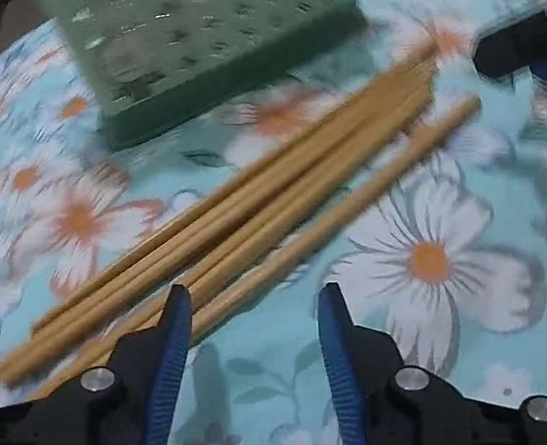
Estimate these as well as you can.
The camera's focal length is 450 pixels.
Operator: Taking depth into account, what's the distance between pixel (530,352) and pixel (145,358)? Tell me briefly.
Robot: About 10.3 cm, straight-line.
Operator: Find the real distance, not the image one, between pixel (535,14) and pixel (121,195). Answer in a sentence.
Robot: It comes to 18.0 cm.
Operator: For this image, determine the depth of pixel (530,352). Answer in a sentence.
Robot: That's 10.9 cm.
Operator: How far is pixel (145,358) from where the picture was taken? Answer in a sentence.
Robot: Pixel (145,358) sits about 8.9 cm away.
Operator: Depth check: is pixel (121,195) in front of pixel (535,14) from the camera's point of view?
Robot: No.
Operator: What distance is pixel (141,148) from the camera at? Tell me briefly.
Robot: Around 21.5 cm.
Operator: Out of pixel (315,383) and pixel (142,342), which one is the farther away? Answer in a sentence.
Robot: I'd go with pixel (315,383).
